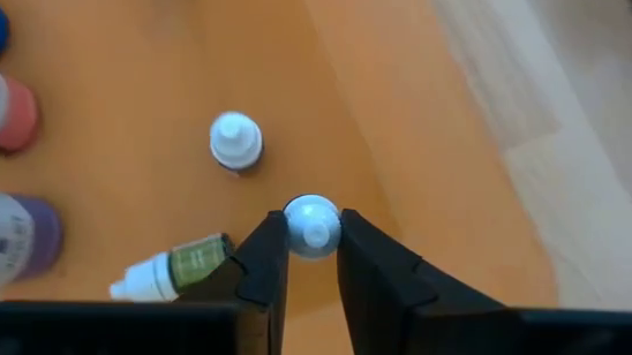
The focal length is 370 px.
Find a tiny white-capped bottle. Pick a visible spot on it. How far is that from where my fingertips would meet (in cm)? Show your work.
Where the fingertips would meet: pixel (301, 228), depth ≈ 11.0 cm
Tiny white-capped bottle: pixel (235, 135), depth ≈ 11.6 cm
Forward = object depth - fingertip depth = 11.6 - 11.0 = 0.6 cm
Right of the fingertips ≈ -2.0 cm
Down from the fingertips ≈ -2.8 cm
Straight-line distance = sqrt(forward^2 + right^2 + down^2) = sqrt(0.6^2 + (-2.0)^2 + (-2.8)^2) = 3.5 cm
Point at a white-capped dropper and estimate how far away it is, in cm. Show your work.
Location: (310, 211)
Edge pixels: (308, 195), (319, 258)
Size in the image = sqrt((319 - 308)^2 + (258 - 195)^2) = 64 px
Real size ≈ 1.7 cm
Distance = focal length * real size / size in the image = 370 * 1.7 / 64 = 9.8 cm
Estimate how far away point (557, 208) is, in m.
0.16
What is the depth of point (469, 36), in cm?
16.8
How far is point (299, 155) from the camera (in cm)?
15.9
